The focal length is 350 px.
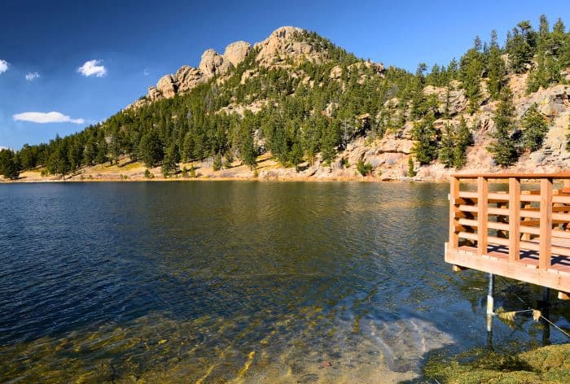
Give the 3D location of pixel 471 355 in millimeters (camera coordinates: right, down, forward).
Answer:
(6737, 5912, 12703)

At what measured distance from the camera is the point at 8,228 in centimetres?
4369

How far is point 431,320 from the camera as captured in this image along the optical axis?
16031 millimetres

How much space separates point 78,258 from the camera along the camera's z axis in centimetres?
2875

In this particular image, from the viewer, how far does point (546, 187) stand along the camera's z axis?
35.4 feet

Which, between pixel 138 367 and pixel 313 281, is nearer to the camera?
pixel 138 367

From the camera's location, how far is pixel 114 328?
16.1m

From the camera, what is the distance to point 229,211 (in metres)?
55.2

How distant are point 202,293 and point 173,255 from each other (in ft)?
32.6

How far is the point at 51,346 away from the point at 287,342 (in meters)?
9.78

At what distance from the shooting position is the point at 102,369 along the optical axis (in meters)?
12.7

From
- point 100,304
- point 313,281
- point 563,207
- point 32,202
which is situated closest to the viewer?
point 563,207

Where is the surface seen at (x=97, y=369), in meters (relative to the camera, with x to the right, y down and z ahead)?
(-6.78, 6.43, 12.68)

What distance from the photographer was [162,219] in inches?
1940

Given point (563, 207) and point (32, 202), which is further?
point (32, 202)

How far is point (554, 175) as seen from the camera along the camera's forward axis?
10.4 meters

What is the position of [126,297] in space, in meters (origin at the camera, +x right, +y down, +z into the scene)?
(-9.02, 6.01, 19.98)

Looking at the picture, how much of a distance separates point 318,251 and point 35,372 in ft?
68.5

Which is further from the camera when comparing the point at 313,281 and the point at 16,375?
the point at 313,281

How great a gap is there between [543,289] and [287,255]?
17.2 m

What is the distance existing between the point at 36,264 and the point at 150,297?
13210 millimetres

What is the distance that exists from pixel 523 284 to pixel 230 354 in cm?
1711

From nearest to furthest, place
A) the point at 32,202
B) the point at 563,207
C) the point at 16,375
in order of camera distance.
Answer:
the point at 16,375, the point at 563,207, the point at 32,202
